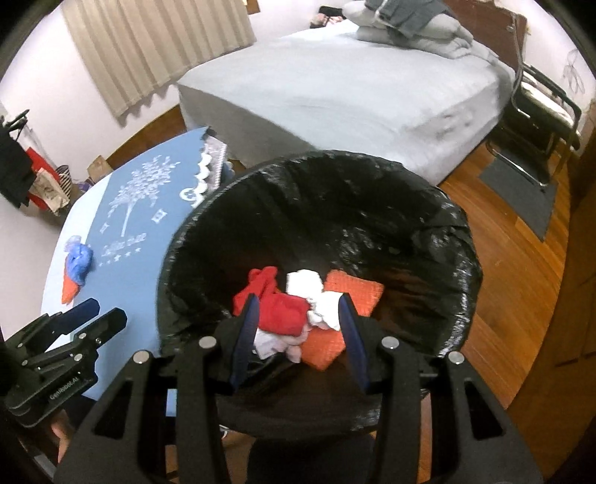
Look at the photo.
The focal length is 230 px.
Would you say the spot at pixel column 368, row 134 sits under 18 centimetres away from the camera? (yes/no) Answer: no
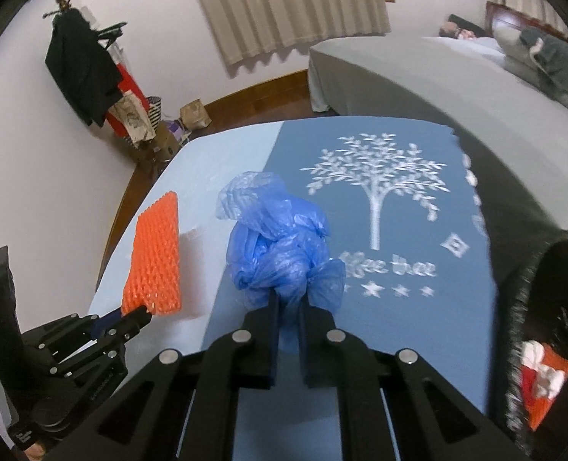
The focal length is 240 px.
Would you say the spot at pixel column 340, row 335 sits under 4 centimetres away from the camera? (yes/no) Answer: no
